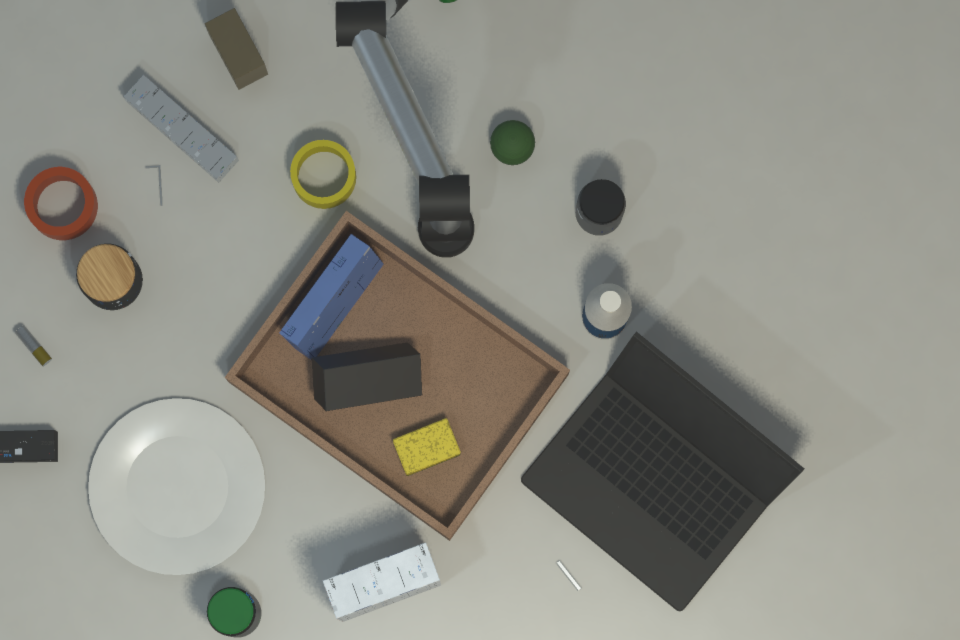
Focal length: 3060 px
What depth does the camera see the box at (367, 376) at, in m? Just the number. 4.40
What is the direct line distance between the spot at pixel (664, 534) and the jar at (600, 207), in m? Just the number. 0.49
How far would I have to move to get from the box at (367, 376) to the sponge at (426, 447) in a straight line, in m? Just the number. 0.14
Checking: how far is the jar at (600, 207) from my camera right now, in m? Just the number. 4.42
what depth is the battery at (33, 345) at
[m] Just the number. 4.48
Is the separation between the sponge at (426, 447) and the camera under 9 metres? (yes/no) Yes
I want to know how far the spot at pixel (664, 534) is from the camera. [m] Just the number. 4.46
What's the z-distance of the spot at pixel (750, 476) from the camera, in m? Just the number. 4.42
